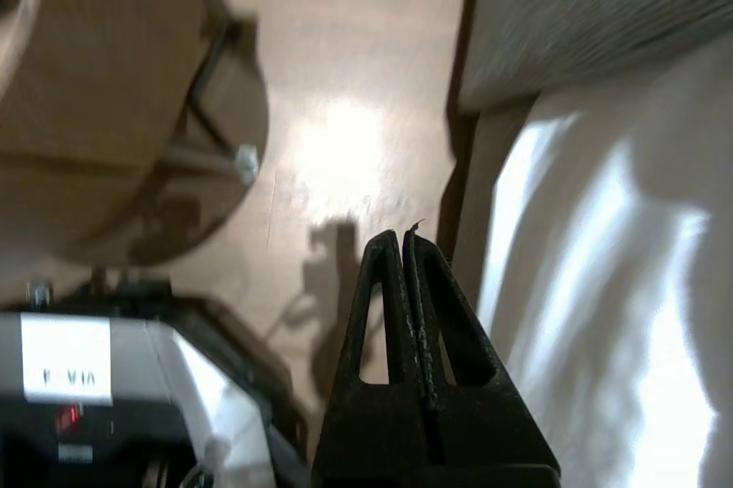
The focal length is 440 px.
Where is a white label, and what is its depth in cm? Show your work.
Location: (66, 341)
Opposite edges: (22, 359), (110, 359)
Size in the image = 110 - 22 = 88 px
Physical size ≈ 11.2 cm
Distance = focal length · physical size / size in the image = 440 · 11.2 / 88 = 56.0 cm
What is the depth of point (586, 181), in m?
0.307
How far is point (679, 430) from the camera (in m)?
0.237
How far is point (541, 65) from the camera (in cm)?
35.0
